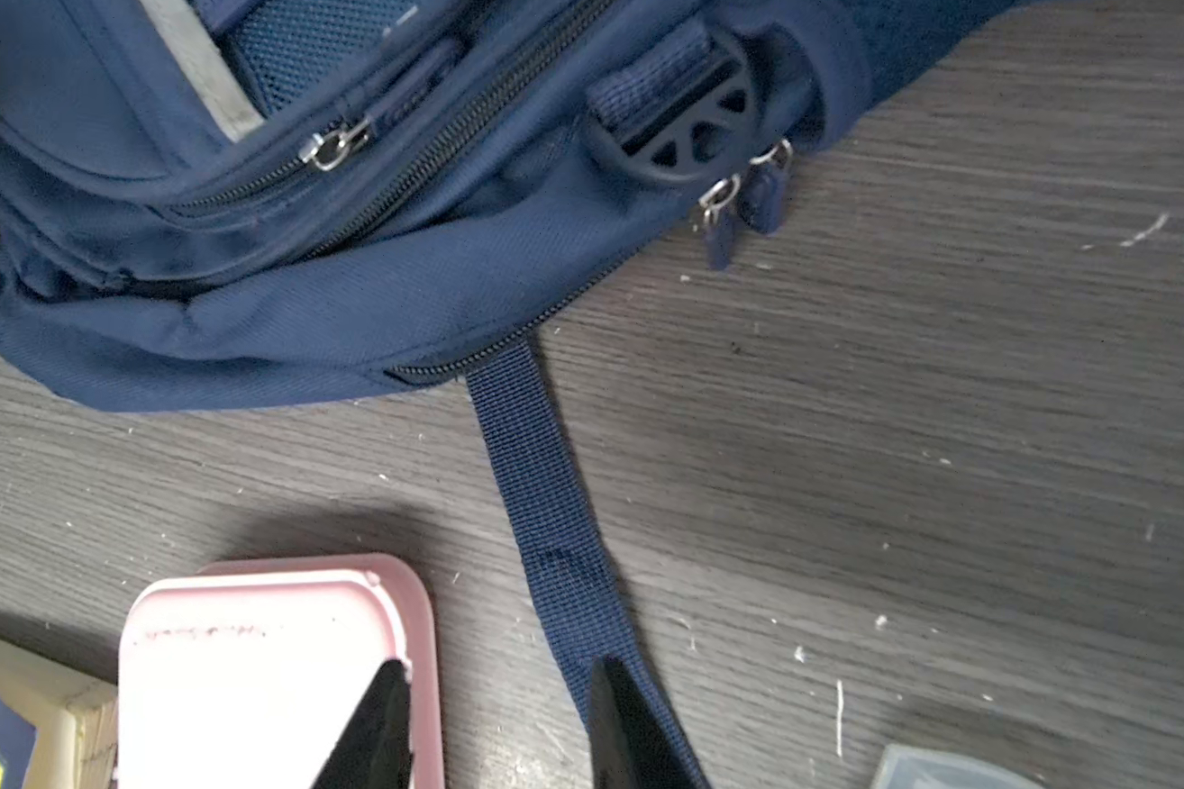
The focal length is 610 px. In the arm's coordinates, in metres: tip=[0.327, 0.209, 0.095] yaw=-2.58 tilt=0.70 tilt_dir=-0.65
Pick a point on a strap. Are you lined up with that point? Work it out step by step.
Strap: at (569, 568)
Where the gripper would land if lowered vertically: (599, 588)
Gap right in the picture ≈ -0.009 m
Gap up in the picture ≈ 0.004 m
Picture right, in the arm's axes = (cos(yaw), sin(yaw)) = (cos(-2.58), sin(-2.58)) = (-0.846, -0.533)
Picture up, in the arm's axes = (-sin(yaw), cos(yaw)) = (0.533, -0.846)
Move = gap right · picture right + gap up · picture up = -0.009 · (-0.846, -0.533) + 0.004 · (0.533, -0.846) = (0.010, 0.001) m
New position = tip + move = (0.327, 0.209) + (0.010, 0.001) = (0.337, 0.210) m
Distance to move = √(0.010² + 0.001²) = 0.010 m
Lined up (within 0.02 m)? 0.010 < 0.02, so yes
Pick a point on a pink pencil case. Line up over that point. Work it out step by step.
Pink pencil case: at (256, 647)
Where the gripper would land if lowered vertically: (599, 588)
Gap right in the picture ≈ -0.088 m
Gap up in the picture ≈ -0.013 m
Picture right, in the arm's axes = (cos(yaw), sin(yaw)) = (cos(-2.58), sin(-2.58)) = (-0.846, -0.533)
Picture up, in the arm's axes = (-sin(yaw), cos(yaw)) = (0.533, -0.846)
Move = gap right · picture right + gap up · picture up = -0.088 · (-0.846, -0.533) + (-0.013) · (0.533, -0.846) = (0.068, 0.058) m
New position = tip + move = (0.327, 0.209) + (0.068, 0.058) = (0.395, 0.267) m
Distance to move = √(0.068² + 0.058²) = 0.089 m
Lined up to begin with (within 0.02 m)? 0.089 ≥ 0.02, so no
